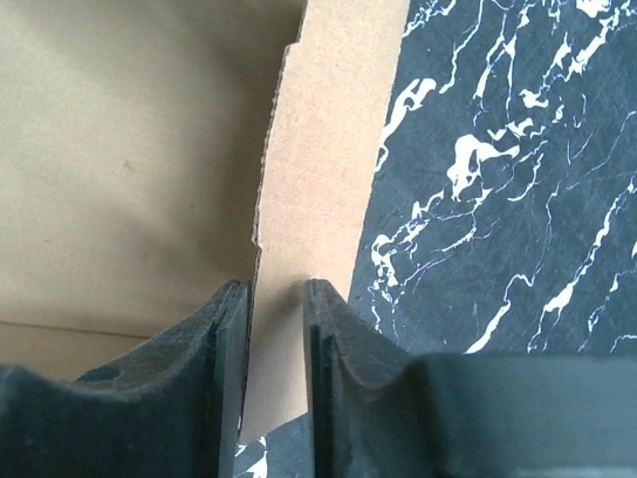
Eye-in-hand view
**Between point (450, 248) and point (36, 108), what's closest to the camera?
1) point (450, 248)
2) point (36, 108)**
2

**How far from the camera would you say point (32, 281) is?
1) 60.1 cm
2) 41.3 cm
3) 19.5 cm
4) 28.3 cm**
3

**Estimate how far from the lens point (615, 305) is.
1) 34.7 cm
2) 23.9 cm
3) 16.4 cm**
1

